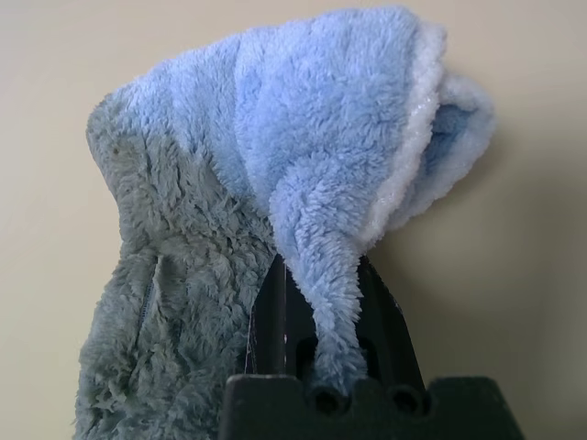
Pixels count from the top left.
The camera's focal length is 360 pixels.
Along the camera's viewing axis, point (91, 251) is 172 millimetres out.
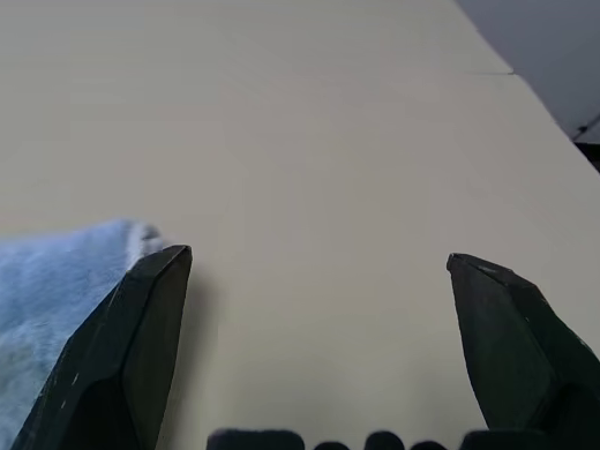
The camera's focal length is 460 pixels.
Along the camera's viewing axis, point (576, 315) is 220 millimetres out.
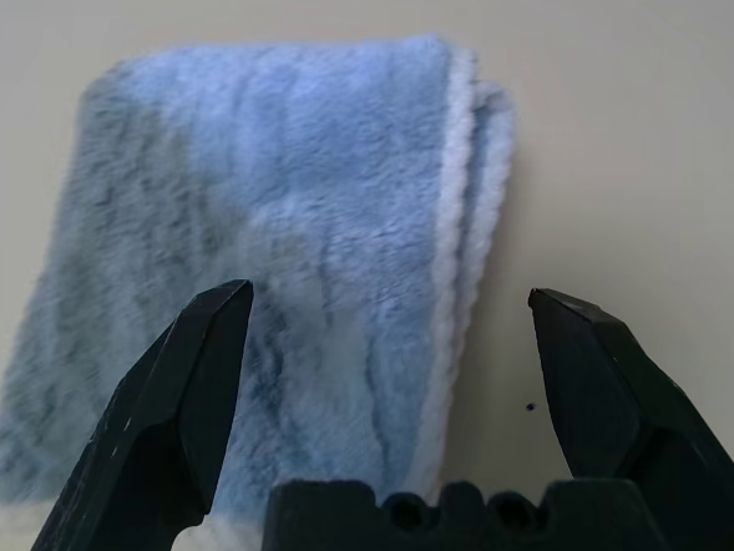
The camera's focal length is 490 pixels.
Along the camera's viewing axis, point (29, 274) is 171 millimetres out.
